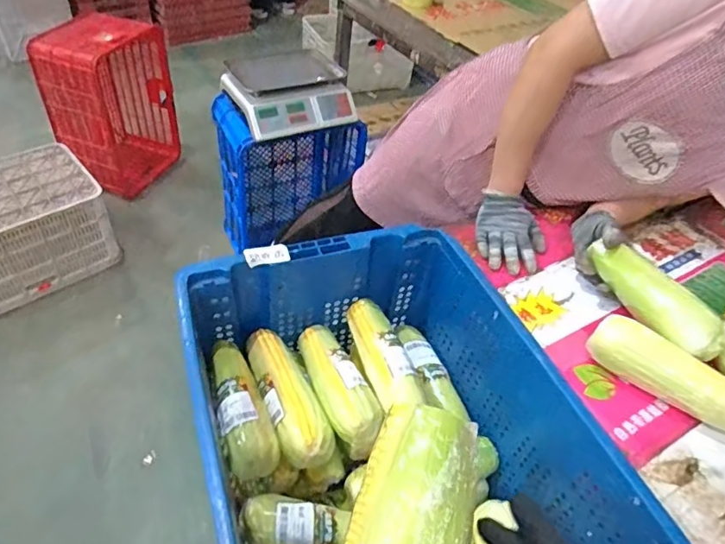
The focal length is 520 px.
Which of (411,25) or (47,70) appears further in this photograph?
(47,70)

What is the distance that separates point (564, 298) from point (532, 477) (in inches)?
10.37

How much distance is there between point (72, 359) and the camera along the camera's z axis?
5.582ft

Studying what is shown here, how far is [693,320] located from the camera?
69.1cm

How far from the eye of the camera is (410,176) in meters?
1.052

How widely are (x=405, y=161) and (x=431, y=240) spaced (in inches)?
12.47

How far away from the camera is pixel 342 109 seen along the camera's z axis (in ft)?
5.072

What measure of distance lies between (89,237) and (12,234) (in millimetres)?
247

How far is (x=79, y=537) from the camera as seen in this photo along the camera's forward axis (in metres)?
1.303

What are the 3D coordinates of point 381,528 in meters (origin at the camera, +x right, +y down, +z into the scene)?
(0.008, 0.107, 0.216)

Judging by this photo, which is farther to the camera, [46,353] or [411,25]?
[46,353]

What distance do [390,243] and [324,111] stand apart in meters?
0.885

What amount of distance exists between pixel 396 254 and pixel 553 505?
1.229 feet

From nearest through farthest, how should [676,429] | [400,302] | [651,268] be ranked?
1. [676,429]
2. [651,268]
3. [400,302]

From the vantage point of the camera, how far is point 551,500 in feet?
2.106

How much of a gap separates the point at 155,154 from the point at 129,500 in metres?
1.559

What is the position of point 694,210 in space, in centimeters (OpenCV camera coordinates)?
(60.9, -11.4, 101.6)

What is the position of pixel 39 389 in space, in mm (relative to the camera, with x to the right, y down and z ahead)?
(-1097, 397, 1658)

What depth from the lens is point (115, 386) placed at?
1.725 m

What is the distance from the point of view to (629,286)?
0.749 m

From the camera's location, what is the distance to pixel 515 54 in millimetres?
901

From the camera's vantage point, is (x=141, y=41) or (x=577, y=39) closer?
(x=577, y=39)

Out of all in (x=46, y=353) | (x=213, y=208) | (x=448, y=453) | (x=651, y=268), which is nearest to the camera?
(x=448, y=453)
